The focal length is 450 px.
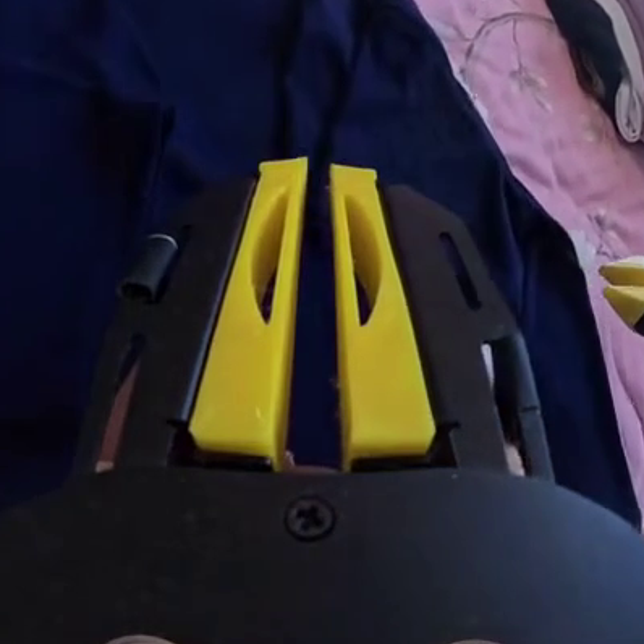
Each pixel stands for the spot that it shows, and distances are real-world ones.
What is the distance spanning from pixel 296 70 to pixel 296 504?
0.879 ft

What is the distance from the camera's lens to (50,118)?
19.1 cm

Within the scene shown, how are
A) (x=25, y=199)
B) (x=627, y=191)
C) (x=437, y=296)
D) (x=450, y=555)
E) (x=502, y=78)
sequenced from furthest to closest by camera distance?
(x=627, y=191) → (x=502, y=78) → (x=25, y=199) → (x=437, y=296) → (x=450, y=555)

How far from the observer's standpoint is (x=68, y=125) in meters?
0.196

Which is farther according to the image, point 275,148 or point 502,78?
point 502,78

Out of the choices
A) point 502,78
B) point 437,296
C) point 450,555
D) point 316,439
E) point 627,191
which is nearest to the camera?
point 450,555

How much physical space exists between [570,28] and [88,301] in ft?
1.914

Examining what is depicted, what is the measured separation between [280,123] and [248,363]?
21.9 cm

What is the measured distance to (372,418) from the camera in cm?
7.3

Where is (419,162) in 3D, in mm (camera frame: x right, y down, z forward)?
(69, -108, 298)

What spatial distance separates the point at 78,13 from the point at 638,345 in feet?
1.814

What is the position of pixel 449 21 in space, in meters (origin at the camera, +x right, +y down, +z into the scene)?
(0.119, -0.263, 0.337)

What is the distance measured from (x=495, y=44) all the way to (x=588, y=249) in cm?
22.1

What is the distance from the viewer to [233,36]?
24.0 cm

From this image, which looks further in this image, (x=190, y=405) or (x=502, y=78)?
(x=502, y=78)

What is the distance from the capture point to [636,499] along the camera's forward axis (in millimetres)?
384

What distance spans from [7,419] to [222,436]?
168 millimetres

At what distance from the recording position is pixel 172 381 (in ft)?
0.244

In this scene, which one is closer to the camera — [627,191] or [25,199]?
[25,199]

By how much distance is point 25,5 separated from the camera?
0.174 metres

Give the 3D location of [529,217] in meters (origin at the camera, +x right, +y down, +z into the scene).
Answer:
(0.165, -0.074, 0.333)

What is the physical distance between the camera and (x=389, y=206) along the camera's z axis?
0.101 metres

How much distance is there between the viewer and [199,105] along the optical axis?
23.2 cm
